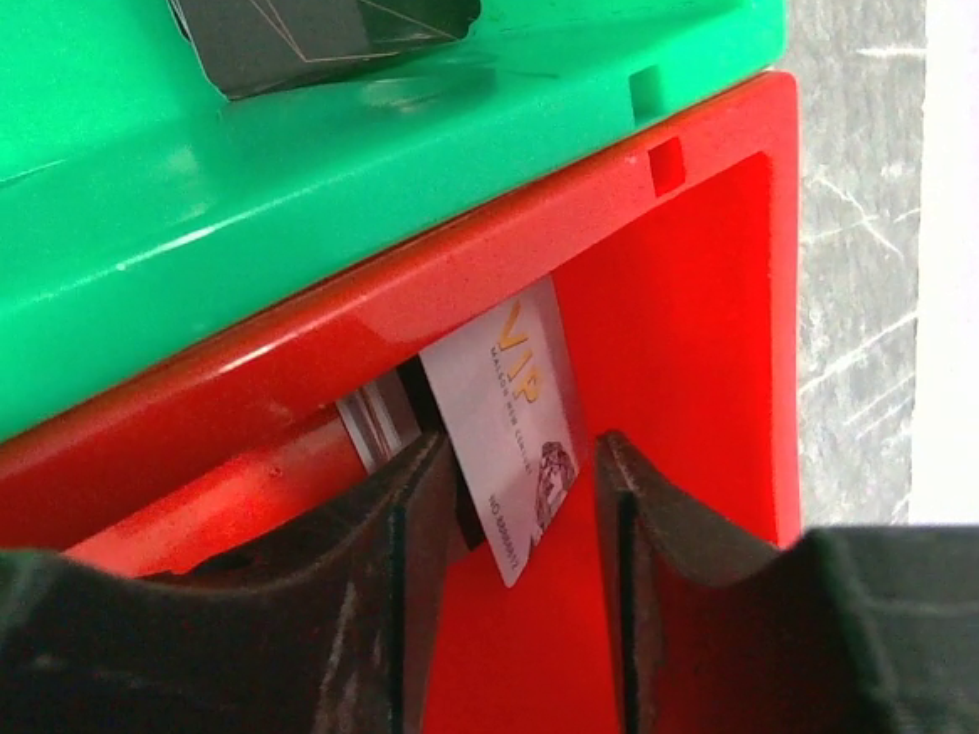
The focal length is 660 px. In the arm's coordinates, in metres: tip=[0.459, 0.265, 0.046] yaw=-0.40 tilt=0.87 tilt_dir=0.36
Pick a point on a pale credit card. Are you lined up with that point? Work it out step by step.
Pale credit card: at (501, 382)
Spot straight below the gripper: (495, 413)
Offset right in the image ≈ 0.002 m
Offset up in the image ≈ 0.007 m
Image right, in the arm's axes = (cos(yaw), sin(yaw)) = (cos(-0.40), sin(-0.40)) = (0.921, -0.389)
Image up, in the arm's axes = (-sin(yaw), cos(yaw)) = (0.389, 0.921)
Move = offset right * image right + offset up * image up = 0.002 * (0.921, -0.389) + 0.007 * (0.389, 0.921) = (0.005, 0.006) m
New position = tip + move = (0.459, 0.265) + (0.005, 0.006) = (0.464, 0.271) m
Distance to move = sqrt(0.005^2 + 0.006^2) = 0.008 m
Lined up (within 0.02 m)? 0.008 < 0.02, so yes
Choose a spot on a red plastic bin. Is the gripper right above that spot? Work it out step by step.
Red plastic bin: at (662, 237)
Spot straight below the gripper: (495, 413)
Offset right in the image ≈ 0.019 m
Offset up in the image ≈ 0.044 m
Image right, in the arm's axes = (cos(yaw), sin(yaw)) = (cos(-0.40), sin(-0.40)) = (0.921, -0.389)
Image up, in the arm's axes = (-sin(yaw), cos(yaw)) = (0.389, 0.921)
Move = offset right * image right + offset up * image up = 0.019 * (0.921, -0.389) + 0.044 * (0.389, 0.921) = (0.035, 0.033) m
New position = tip + move = (0.459, 0.265) + (0.035, 0.033) = (0.494, 0.298) m
Distance to move = sqrt(0.035^2 + 0.033^2) = 0.048 m
Lined up (within 0.02 m)? 0.048 >= 0.02, so no
